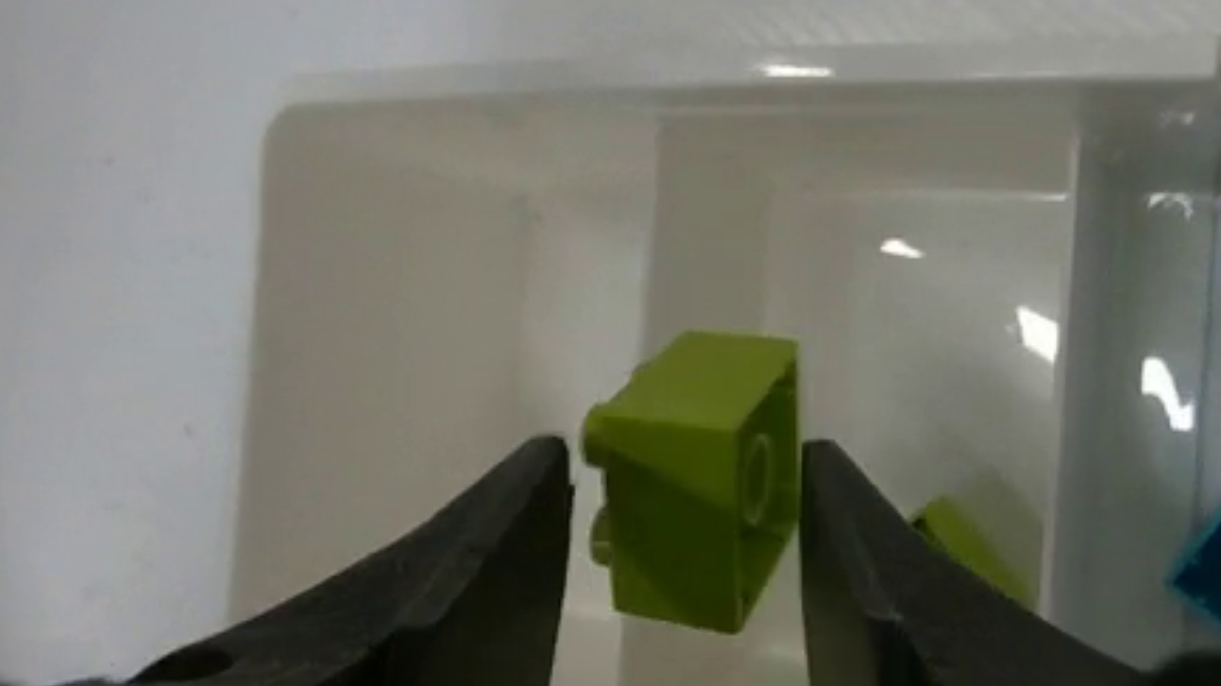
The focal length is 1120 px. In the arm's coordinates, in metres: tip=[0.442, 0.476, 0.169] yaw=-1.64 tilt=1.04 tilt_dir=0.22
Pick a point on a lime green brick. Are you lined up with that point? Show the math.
Lime green brick: pixel (695, 446)
Going straight down, the gripper lands at: (681, 460)
Gap right in the image ≈ 0.006 m
Gap up in the image ≈ 0.001 m
Image right, in the arm's axes = (cos(yaw), sin(yaw)) = (cos(-1.64), sin(-1.64)) = (-0.069, -0.998)
Image up, in the arm's axes = (-sin(yaw), cos(yaw)) = (0.998, -0.069)
Move = gap right × image right + gap up × image up = 0.006 × (-0.069, -0.998) + 0.001 × (0.998, -0.069) = (0.001, -0.006) m
Goal = tip + move = (0.442, 0.476) + (0.001, -0.006) = (0.443, 0.470) m
Length of the move = √(0.001² + (-0.006)²) = 0.006 m
Lined up (within 0.02 m)? 0.006 < 0.02, so yes
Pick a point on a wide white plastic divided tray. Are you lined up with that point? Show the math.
Wide white plastic divided tray: pixel (978, 239)
Going straight down, the gripper lands at: (681, 460)
Gap right in the image ≈ 0.010 m
Gap up in the image ≈ 0.050 m
Image right, in the arm's axes = (cos(yaw), sin(yaw)) = (cos(-1.64), sin(-1.64)) = (-0.069, -0.998)
Image up, in the arm's axes = (-sin(yaw), cos(yaw)) = (0.998, -0.069)
Move = gap right × image right + gap up × image up = 0.010 × (-0.069, -0.998) + 0.050 × (0.998, -0.069) = (0.049, -0.013) m
Goal = tip + move = (0.442, 0.476) + (0.049, -0.013) = (0.491, 0.463) m
Length of the move = √(0.049² + (-0.013)²) = 0.051 m
Lined up (within 0.02 m)? 0.051 ≥ 0.02, so no
